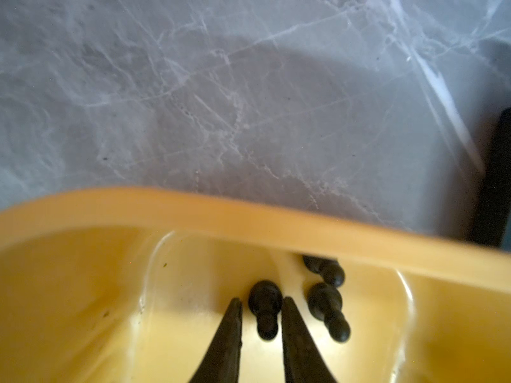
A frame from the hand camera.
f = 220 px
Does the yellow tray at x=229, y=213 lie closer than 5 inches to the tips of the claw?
Yes

